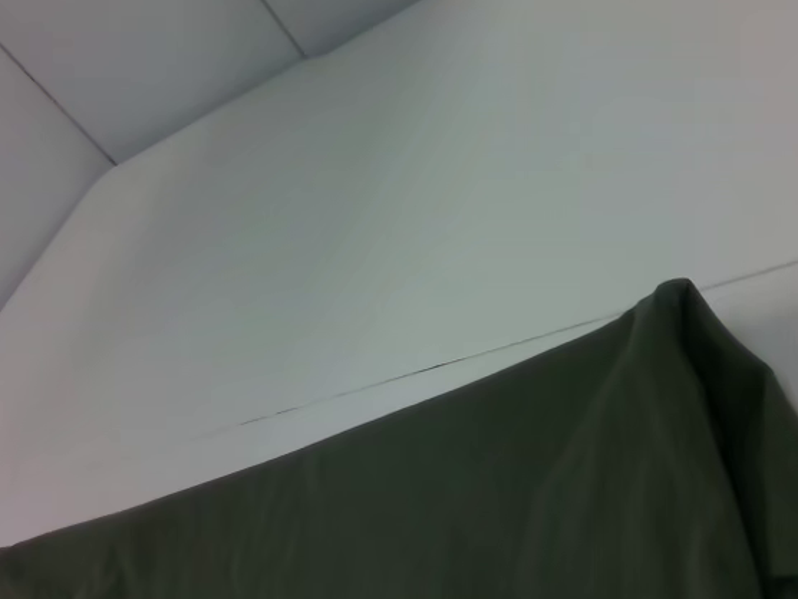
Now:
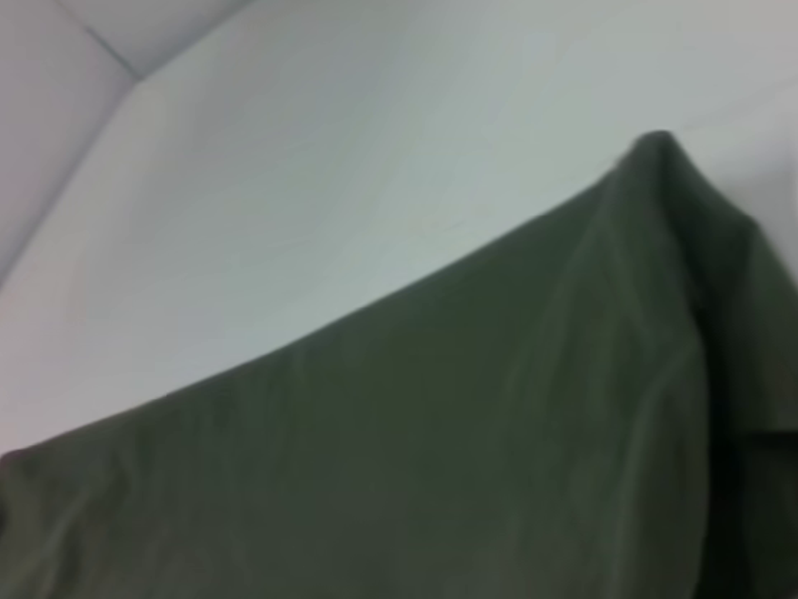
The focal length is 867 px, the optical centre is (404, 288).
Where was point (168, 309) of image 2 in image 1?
[129, 423]
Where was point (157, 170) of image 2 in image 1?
[126, 266]
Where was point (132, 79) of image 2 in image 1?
[106, 164]
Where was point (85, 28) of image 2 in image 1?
[63, 112]
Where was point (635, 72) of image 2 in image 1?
[585, 246]
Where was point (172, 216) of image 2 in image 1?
[139, 320]
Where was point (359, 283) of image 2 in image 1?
[319, 425]
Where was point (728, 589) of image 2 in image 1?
out of view
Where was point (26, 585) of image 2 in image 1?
out of view
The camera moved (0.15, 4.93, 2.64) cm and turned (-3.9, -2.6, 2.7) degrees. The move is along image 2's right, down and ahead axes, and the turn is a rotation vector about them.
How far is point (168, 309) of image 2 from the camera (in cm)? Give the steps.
In image 1: (129, 423)
Lens distortion: small
Without the rotation = (129, 423) rotated by (3.9, 2.6, -2.7) degrees = (179, 373)
Parallax in y = 373 − 309 = 64 px
Pixels from centre = 373 − 288 = 85 px
Depth = (focal length × move down − pixels from centre × move ahead) / parallax = (867 × 4.93 − 85 × 2.64) / 64 = (4274.31 − 224.4) / 64 = 4049.91 / 64 = 63.3 cm
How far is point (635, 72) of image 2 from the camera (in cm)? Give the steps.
In image 1: (585, 246)
Lens distortion: small
Without the rotation = (585, 246) rotated by (3.9, 2.6, -2.7) degrees = (624, 176)
Parallax in y = 176 − 72 = 104 px
Pixels from centre = 176 − 288 = -112 px
Depth = (focal length × move down − pixels from centre × move ahead) / parallax = (867 × 4.93 − (-112) × 2.64) / 104 = (4274.31 − (-295.68)) / 104 = 4569.99 / 104 = 43.9 cm
